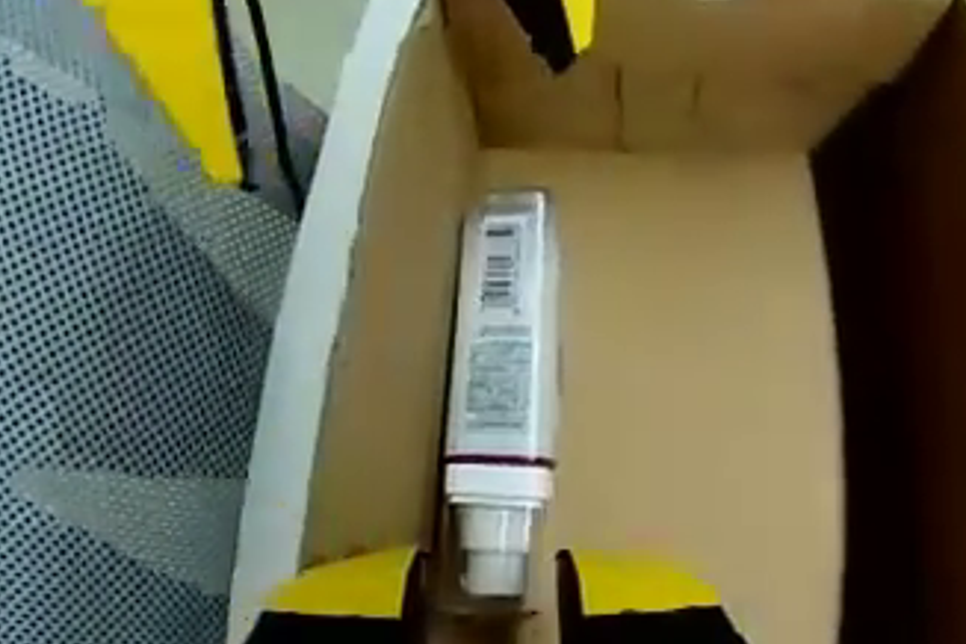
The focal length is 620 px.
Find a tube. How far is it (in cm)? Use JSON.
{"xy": [506, 394], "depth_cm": 16.0}
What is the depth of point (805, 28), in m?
0.15
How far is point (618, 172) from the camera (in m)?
0.22
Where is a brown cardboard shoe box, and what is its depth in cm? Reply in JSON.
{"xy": [908, 370], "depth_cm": 15.5}
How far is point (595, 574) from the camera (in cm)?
9.4
